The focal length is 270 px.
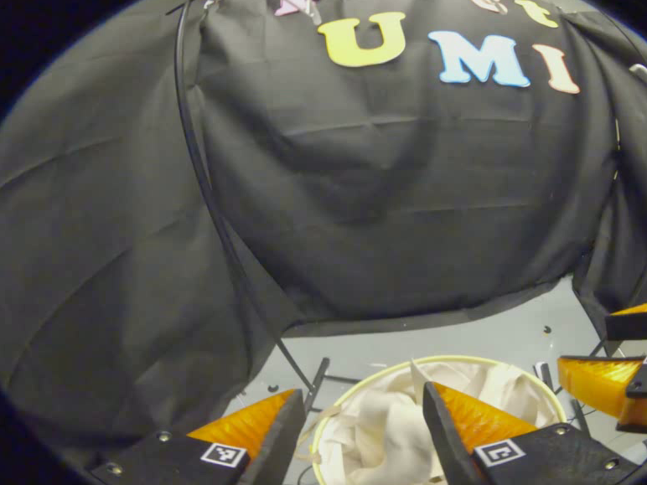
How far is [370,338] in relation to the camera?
3.691 feet

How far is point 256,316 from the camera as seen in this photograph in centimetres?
111.8

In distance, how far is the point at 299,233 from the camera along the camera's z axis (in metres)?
0.999

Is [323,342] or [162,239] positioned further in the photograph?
[323,342]

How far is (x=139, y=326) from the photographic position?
68.7 centimetres

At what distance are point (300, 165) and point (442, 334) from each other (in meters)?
0.965

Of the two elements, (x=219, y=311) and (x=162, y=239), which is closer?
(x=162, y=239)

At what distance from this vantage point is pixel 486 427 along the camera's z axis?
7.2 centimetres

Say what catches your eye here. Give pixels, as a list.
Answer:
- round laundry hamper (445, 359)
- thin black cable (198, 165)

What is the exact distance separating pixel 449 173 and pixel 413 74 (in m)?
0.415

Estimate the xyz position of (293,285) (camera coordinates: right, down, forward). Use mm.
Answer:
(-133, 210, 1154)

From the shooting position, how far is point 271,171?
2.958 ft

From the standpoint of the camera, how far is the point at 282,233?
1013mm

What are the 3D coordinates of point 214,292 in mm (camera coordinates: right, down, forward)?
(-420, 207, 941)

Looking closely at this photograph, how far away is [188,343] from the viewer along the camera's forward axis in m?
0.842

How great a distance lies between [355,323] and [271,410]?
3.843 ft

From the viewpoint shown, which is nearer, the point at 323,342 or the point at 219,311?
the point at 219,311

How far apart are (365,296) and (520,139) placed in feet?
3.137
